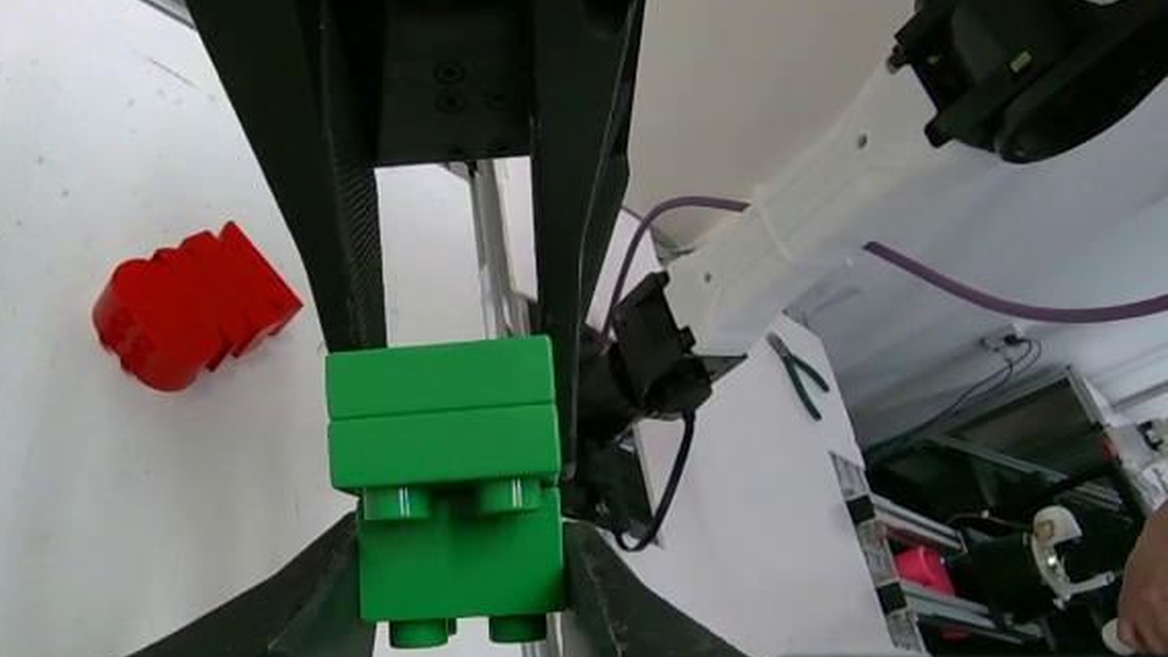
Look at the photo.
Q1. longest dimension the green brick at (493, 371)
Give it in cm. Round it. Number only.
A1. 3

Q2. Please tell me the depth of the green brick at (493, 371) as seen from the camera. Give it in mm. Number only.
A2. 114

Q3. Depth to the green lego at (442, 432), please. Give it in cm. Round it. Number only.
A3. 11

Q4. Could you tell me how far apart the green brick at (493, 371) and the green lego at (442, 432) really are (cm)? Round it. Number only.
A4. 1

